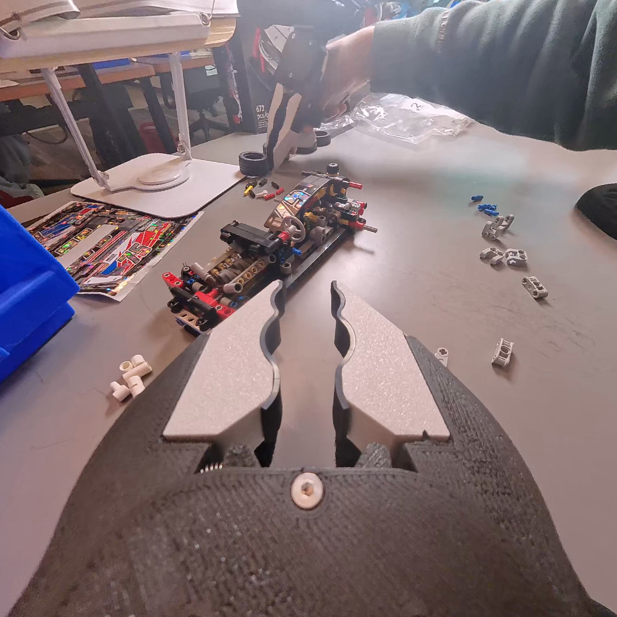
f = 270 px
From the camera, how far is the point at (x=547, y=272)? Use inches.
9.7
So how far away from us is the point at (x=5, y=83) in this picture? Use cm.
99.0
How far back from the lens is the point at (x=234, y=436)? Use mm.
64
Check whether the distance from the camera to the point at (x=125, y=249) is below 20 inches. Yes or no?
yes
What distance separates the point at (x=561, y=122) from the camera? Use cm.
29.5
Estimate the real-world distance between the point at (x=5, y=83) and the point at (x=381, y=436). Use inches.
67.2
